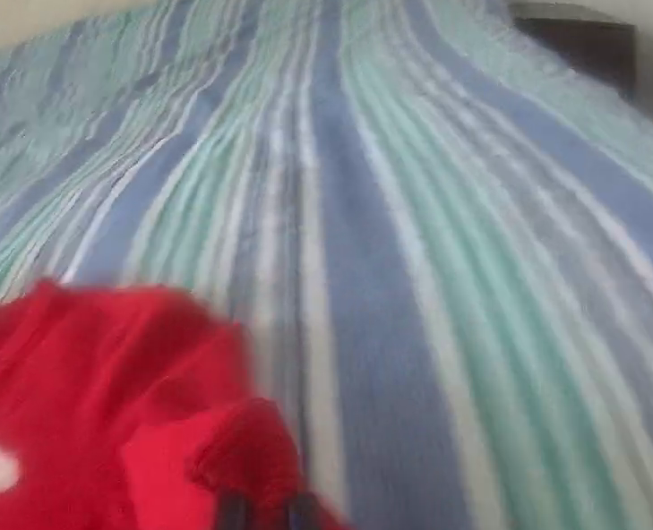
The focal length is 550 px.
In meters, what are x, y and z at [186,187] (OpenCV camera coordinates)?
(-0.128, -0.075, 0.501)

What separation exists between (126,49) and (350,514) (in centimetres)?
128.8

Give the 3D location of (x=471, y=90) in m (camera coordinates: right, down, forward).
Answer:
(0.181, -0.219, 0.645)

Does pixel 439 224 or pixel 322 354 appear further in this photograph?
pixel 439 224

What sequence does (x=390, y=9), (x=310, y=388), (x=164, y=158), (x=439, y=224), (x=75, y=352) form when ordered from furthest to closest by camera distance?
(x=390, y=9) > (x=164, y=158) > (x=439, y=224) > (x=75, y=352) > (x=310, y=388)

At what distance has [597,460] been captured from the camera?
20.4 centimetres

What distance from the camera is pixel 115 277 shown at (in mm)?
382

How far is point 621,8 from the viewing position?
146.7 cm

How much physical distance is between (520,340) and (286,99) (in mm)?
572

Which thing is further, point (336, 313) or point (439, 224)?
point (439, 224)

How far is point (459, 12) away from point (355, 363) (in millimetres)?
1035

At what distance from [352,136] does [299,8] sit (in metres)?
0.798

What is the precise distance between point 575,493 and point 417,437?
0.247 feet

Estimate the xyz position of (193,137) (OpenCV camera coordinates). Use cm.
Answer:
(-16.9, -17.1, 69.6)

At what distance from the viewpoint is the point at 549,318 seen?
277 millimetres

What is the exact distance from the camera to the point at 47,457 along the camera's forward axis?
240 mm

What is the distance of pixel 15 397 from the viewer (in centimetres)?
28.6

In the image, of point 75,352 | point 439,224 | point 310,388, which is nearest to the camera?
point 310,388

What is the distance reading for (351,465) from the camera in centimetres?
22.7

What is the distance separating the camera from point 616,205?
1.165ft

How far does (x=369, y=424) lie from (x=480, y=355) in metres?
0.068

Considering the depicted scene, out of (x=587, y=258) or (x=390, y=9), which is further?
(x=390, y=9)

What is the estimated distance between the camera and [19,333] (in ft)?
1.095
